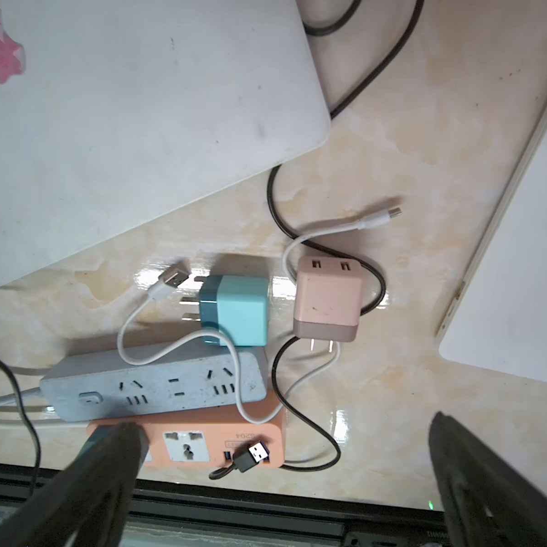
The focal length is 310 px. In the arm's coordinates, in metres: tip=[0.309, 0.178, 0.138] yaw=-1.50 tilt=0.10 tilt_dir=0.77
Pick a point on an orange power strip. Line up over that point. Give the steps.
Orange power strip: at (215, 425)
Where the gripper would land: (297, 285)
Gap right in the picture ~ -0.061 m
Gap up in the picture ~ -0.114 m
Picture right, in the arm's axes = (cos(yaw), sin(yaw)) = (cos(-1.50), sin(-1.50)) = (0.071, -0.997)
Picture up, in the arm's axes = (-sin(yaw), cos(yaw)) = (0.997, 0.071)
Move = gap right * picture right + gap up * picture up = -0.061 * (0.071, -0.997) + (-0.114) * (0.997, 0.071) = (-0.118, 0.053) m
Target = tip + move = (0.309, 0.178) + (-0.118, 0.053) = (0.191, 0.231) m
Distance to move = sqrt((-0.118)**2 + 0.053**2) = 0.129 m
Lined up before moving (within 0.02 m)? 0.129 >= 0.02, so no
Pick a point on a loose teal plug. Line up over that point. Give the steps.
Loose teal plug: at (235, 310)
Where the gripper would land: (297, 285)
Gap right in the picture ~ -0.041 m
Gap up in the picture ~ -0.019 m
Picture right, in the arm's axes = (cos(yaw), sin(yaw)) = (cos(-1.50), sin(-1.50)) = (0.071, -0.997)
Picture up, in the arm's axes = (-sin(yaw), cos(yaw)) = (0.997, 0.071)
Move = gap right * picture right + gap up * picture up = -0.041 * (0.071, -0.997) + (-0.019) * (0.997, 0.071) = (-0.022, 0.040) m
Target = tip + move = (0.309, 0.178) + (-0.022, 0.040) = (0.287, 0.218) m
Distance to move = sqrt((-0.022)**2 + 0.040**2) = 0.046 m
Lined up before moving (within 0.02 m)? 0.046 >= 0.02, so no
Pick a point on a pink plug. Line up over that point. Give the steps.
Pink plug: at (326, 297)
Where the gripper would land: (297, 285)
Gap right in the picture ~ 0.018 m
Gap up in the picture ~ -0.007 m
Picture right, in the arm's axes = (cos(yaw), sin(yaw)) = (cos(-1.50), sin(-1.50)) = (0.071, -0.997)
Picture up, in the arm's axes = (-sin(yaw), cos(yaw)) = (0.997, 0.071)
Move = gap right * picture right + gap up * picture up = 0.018 * (0.071, -0.997) + (-0.007) * (0.997, 0.071) = (-0.006, -0.018) m
Target = tip + move = (0.309, 0.178) + (-0.006, -0.018) = (0.303, 0.160) m
Distance to move = sqrt((-0.006)**2 + (-0.018)**2) = 0.019 m
Lined up before moving (within 0.02 m)? 0.019 < 0.02, so yes
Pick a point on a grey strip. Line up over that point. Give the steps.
Grey strip: at (159, 384)
Where the gripper would land: (297, 285)
Gap right in the picture ~ -0.102 m
Gap up in the picture ~ -0.080 m
Picture right, in the arm's axes = (cos(yaw), sin(yaw)) = (cos(-1.50), sin(-1.50)) = (0.071, -0.997)
Picture up, in the arm's axes = (-sin(yaw), cos(yaw)) = (0.997, 0.071)
Move = gap right * picture right + gap up * picture up = -0.102 * (0.071, -0.997) + (-0.080) * (0.997, 0.071) = (-0.087, 0.096) m
Target = tip + move = (0.309, 0.178) + (-0.087, 0.096) = (0.222, 0.274) m
Distance to move = sqrt((-0.087)**2 + 0.096**2) = 0.130 m
Lined up before moving (within 0.02 m)? 0.130 >= 0.02, so no
